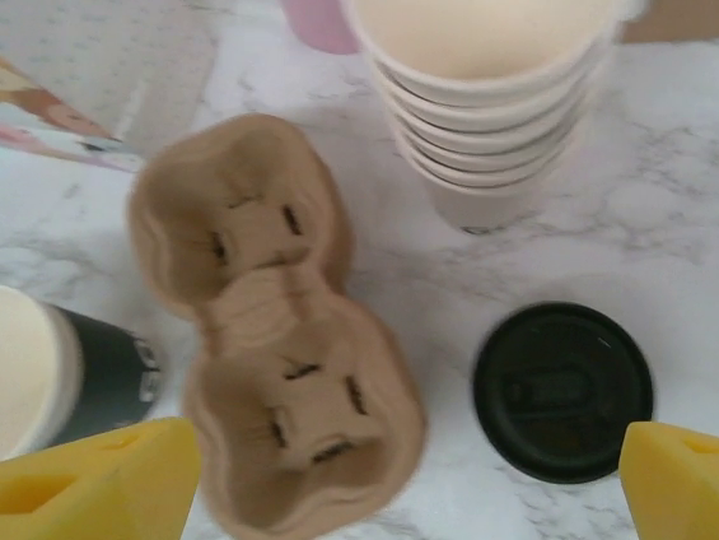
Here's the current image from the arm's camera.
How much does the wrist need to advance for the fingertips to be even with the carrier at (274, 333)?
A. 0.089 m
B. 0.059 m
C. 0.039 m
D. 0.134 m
D.
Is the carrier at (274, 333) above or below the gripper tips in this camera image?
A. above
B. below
A.
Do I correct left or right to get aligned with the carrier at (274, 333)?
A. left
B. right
A.
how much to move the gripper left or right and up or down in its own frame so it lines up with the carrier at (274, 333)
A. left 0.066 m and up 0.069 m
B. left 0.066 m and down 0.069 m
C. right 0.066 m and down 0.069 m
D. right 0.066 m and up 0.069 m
B.
